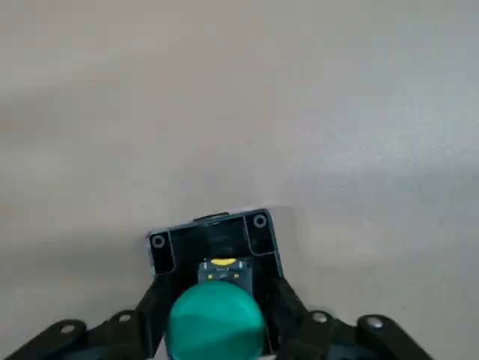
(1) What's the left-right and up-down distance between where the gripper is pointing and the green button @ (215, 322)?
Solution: 0.002 metres left, then 0.001 metres down.
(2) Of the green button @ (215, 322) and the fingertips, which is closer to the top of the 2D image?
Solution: The fingertips.
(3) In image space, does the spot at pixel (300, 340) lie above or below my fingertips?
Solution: Below.
